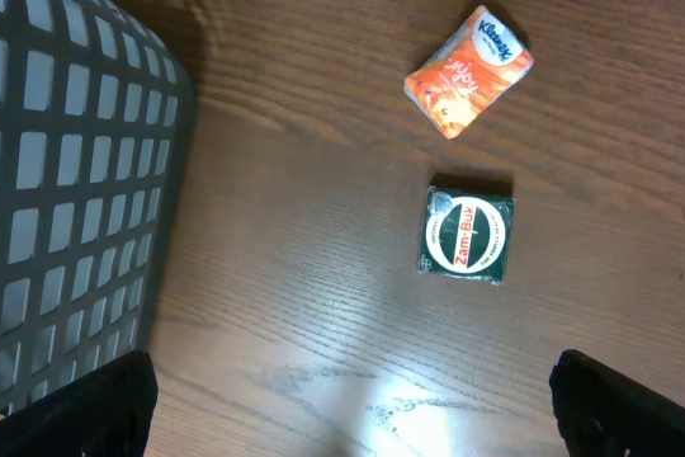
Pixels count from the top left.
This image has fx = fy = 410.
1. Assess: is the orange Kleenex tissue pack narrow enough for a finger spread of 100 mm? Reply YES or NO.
YES
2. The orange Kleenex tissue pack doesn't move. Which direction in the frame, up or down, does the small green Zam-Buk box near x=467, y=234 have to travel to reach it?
Up
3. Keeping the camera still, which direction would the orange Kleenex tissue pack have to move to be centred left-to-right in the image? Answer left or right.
Left
